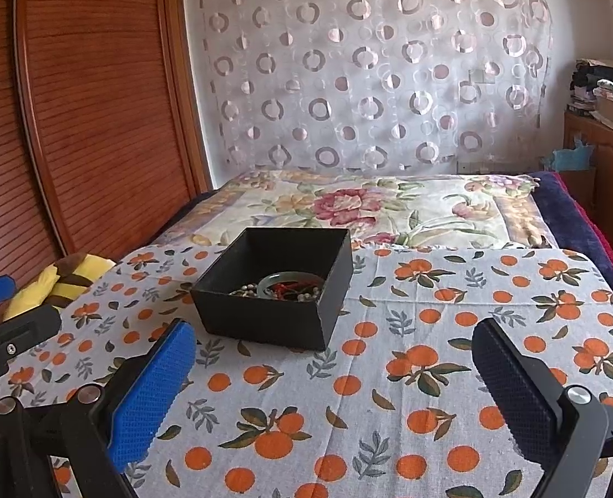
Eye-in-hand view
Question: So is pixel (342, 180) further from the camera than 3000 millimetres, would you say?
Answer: nope

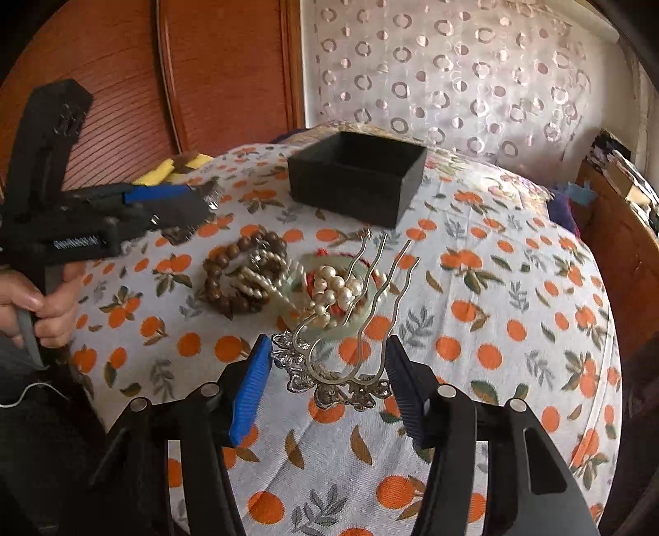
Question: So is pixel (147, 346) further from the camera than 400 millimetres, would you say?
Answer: nope

